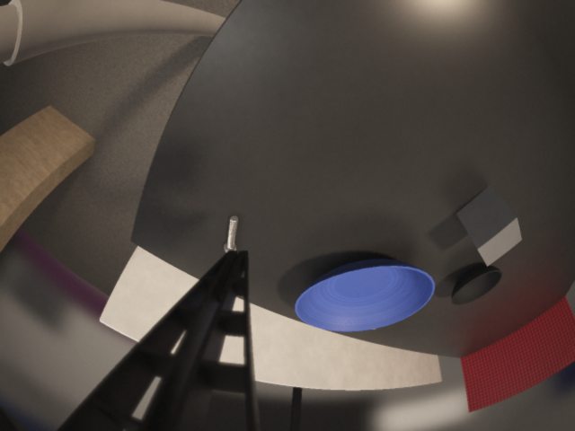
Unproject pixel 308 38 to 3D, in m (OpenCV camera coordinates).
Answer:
(0.014, -0.116, 0.115)

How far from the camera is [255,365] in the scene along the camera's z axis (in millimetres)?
435

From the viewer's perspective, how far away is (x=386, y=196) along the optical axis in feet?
0.63

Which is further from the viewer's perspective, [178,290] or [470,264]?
[178,290]

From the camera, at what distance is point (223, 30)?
0.11 metres

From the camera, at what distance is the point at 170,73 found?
2.796 ft

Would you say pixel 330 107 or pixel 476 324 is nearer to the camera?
pixel 330 107

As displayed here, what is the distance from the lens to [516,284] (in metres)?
0.31

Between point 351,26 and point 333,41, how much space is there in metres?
0.02

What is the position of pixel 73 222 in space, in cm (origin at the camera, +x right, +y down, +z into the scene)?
(-238.8, 7.5, 170.3)

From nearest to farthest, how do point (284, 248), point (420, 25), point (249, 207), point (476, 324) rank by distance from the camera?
point (420, 25) → point (249, 207) → point (284, 248) → point (476, 324)

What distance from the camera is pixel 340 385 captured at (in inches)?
20.78

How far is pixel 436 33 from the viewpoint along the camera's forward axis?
9.6cm

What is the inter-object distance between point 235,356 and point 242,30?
539 millimetres

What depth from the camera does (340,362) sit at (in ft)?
1.92

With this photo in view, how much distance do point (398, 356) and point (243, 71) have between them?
1.11 metres

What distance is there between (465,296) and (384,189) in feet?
0.96
